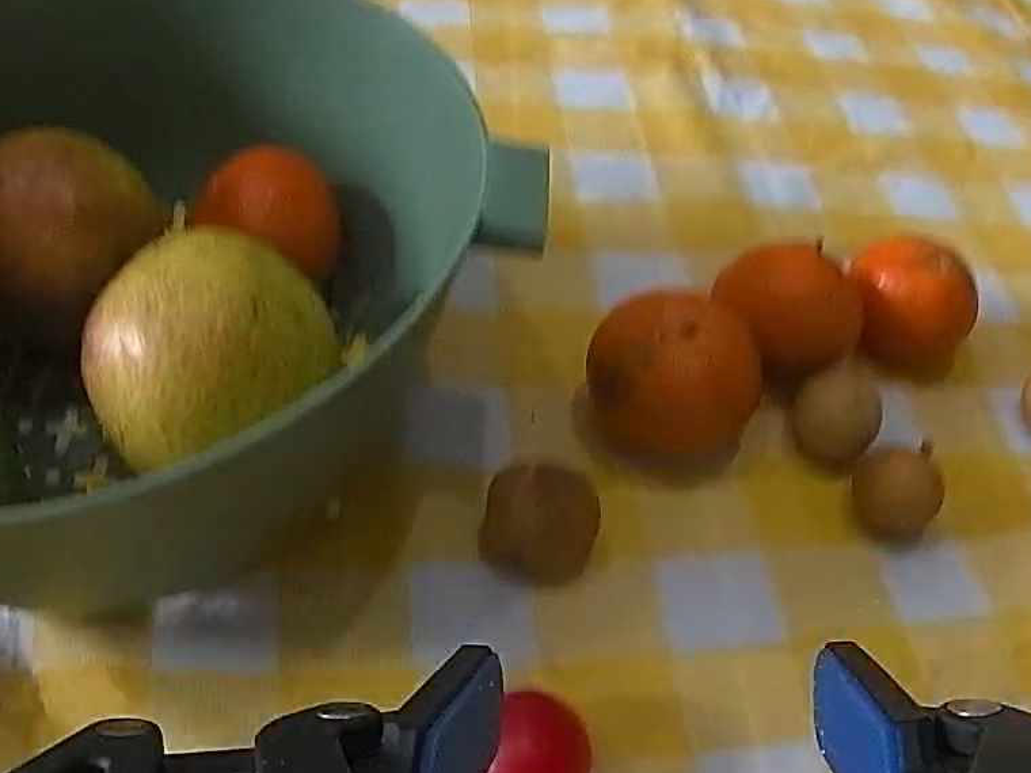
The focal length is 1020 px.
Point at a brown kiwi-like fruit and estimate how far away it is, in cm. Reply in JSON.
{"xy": [540, 521], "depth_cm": 23.7}
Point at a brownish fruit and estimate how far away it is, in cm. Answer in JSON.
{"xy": [56, 219], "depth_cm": 22.0}
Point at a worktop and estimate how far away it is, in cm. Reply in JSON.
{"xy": [923, 61], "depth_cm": 46.5}
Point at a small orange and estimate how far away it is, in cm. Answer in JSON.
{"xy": [273, 205], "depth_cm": 25.3}
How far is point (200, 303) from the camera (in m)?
0.200
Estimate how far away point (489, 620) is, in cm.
23.9
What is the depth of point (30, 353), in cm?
25.2
